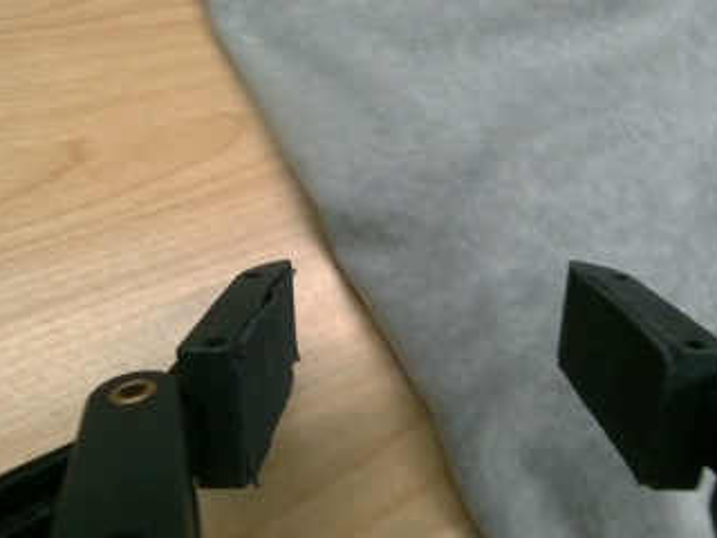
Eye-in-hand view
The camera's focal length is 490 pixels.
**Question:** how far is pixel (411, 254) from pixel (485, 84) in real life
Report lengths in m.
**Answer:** about 0.074 meters

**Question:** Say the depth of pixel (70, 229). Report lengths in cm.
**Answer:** about 12.1 centimeters

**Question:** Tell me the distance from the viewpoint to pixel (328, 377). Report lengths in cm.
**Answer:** about 11.5 centimeters

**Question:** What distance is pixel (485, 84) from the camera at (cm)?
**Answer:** about 16.5 centimeters

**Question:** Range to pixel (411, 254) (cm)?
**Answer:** about 13.2 centimeters

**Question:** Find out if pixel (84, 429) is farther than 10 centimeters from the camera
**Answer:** no

